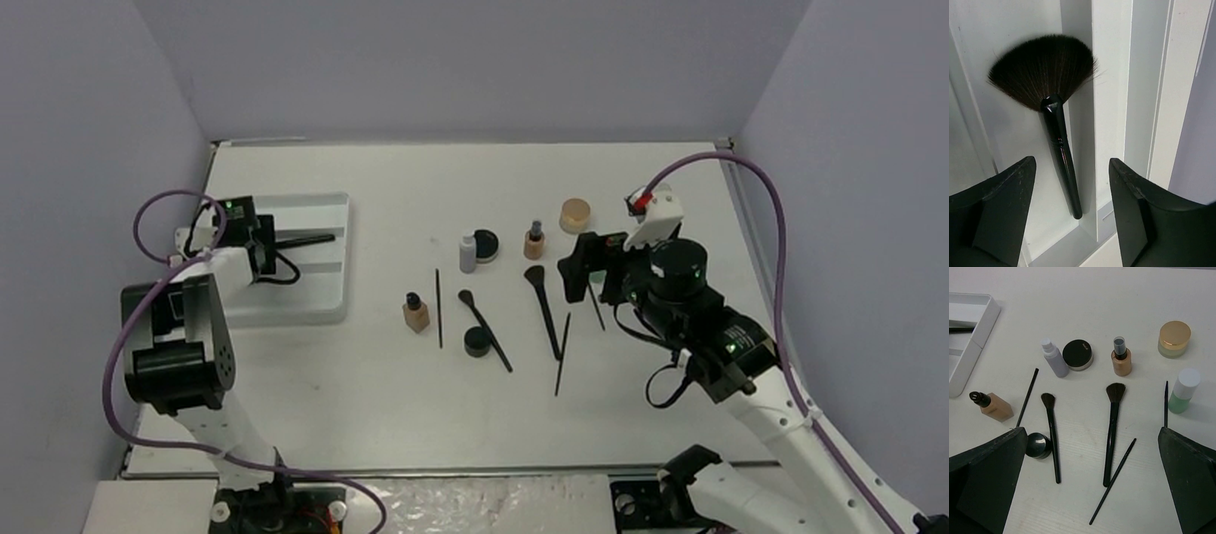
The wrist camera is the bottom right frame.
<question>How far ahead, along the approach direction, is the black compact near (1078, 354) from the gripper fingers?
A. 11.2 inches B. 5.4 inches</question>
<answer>A</answer>
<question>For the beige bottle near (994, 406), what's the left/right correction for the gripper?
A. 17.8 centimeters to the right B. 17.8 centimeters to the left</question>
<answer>B</answer>
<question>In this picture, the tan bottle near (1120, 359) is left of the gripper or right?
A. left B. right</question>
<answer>B</answer>
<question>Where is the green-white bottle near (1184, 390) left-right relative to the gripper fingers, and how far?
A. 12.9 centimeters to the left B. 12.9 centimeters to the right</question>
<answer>B</answer>
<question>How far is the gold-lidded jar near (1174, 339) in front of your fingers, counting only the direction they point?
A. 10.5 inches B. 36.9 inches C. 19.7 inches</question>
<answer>A</answer>
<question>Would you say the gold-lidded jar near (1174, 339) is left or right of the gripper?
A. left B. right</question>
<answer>B</answer>
